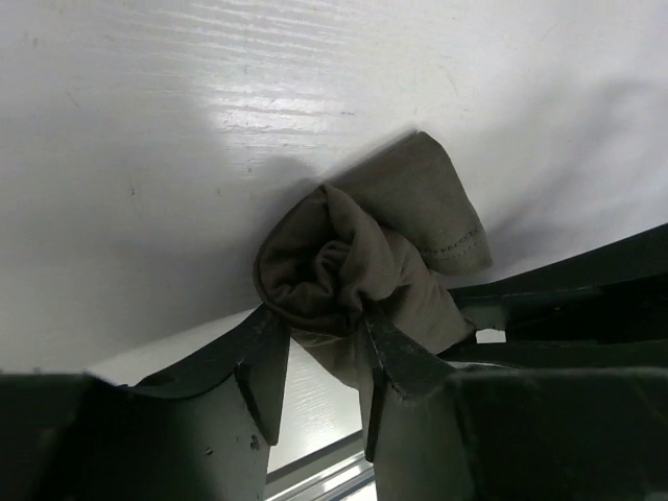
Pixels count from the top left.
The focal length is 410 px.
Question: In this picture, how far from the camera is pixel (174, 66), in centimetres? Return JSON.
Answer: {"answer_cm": 8.9}

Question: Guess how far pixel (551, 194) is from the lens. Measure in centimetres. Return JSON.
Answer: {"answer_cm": 22.8}

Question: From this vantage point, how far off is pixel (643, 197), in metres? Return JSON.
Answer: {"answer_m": 0.324}

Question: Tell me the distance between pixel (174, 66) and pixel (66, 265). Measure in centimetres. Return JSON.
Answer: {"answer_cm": 5.6}

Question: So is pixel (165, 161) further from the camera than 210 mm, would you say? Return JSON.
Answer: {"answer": false}

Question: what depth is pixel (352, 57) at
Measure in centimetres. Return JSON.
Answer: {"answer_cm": 11.1}

